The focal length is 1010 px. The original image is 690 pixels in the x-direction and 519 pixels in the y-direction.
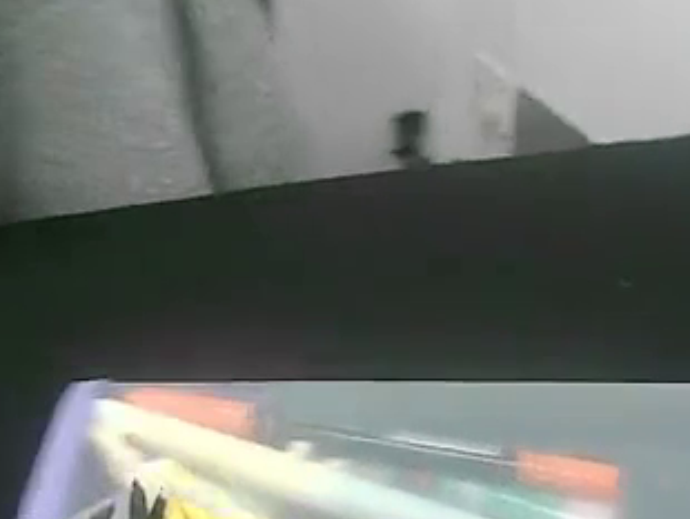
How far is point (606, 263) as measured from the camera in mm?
429

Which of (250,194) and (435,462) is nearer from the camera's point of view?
(435,462)

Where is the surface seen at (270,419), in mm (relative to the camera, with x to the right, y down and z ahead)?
(-25, 54, 335)

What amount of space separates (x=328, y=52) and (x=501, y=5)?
0.30 m

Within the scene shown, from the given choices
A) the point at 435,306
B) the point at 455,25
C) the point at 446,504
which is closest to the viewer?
the point at 446,504

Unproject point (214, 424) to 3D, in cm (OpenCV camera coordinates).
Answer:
(-4.3, 5.5, 33.3)

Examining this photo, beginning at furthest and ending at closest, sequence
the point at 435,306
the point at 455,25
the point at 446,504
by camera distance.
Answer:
the point at 455,25, the point at 435,306, the point at 446,504

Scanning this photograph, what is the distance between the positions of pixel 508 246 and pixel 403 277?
2.04 inches

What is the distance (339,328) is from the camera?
38.5 cm

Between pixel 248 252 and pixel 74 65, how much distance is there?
131 millimetres

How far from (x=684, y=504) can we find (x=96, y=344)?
0.21 metres

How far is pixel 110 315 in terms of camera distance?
38.9 cm

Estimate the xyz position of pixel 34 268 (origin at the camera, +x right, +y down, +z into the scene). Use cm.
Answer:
(-13.1, 0.3, 41.8)

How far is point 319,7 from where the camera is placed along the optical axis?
1.79 metres

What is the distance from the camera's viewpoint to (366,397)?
34.7 cm

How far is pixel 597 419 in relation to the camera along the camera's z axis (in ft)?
1.11

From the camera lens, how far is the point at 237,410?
1.112ft

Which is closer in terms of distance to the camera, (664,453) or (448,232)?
(664,453)

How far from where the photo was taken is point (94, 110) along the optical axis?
490 millimetres

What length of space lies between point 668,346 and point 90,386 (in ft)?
0.68

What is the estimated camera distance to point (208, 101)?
1.705ft

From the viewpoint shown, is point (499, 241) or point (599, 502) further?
point (499, 241)

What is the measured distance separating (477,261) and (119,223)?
15.9cm
